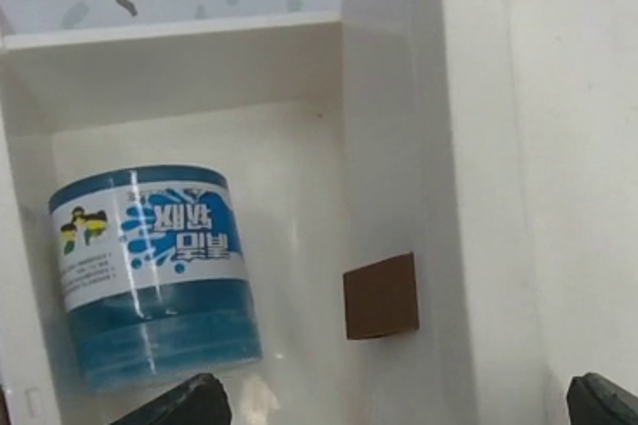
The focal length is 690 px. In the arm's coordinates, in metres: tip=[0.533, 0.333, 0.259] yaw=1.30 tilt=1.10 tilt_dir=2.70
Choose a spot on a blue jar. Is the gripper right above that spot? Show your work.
Blue jar: pixel (155, 283)
Going straight down, the gripper lands at: (281, 410)
Error right in the picture ≈ -0.053 m
Error up in the picture ≈ 0.039 m
Picture right, in the arm's axes = (cos(yaw), sin(yaw)) = (cos(1.30), sin(1.30)) = (0.267, 0.964)
Picture up, in the arm's axes = (-sin(yaw), cos(yaw)) = (-0.964, 0.267)
Move = error right · picture right + error up · picture up = -0.053 · (0.267, 0.964) + 0.039 · (-0.964, 0.267) = (-0.052, -0.041) m
Goal = tip + move = (0.533, 0.333) + (-0.052, -0.041) = (0.481, 0.292) m
Length of the move = √((-0.052)² + (-0.041)²) = 0.066 m
Lined up (within 0.02 m)? 0.066 ≥ 0.02, so no
